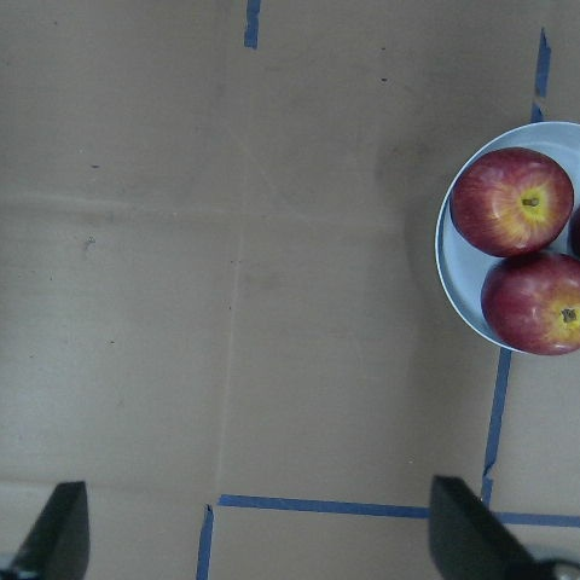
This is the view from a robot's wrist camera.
Question: What is the Euclidean distance from the gripper fingertips to the plate at column 453, row 277? Use centimeters. A rough figure will do.
Answer: ~35 cm.

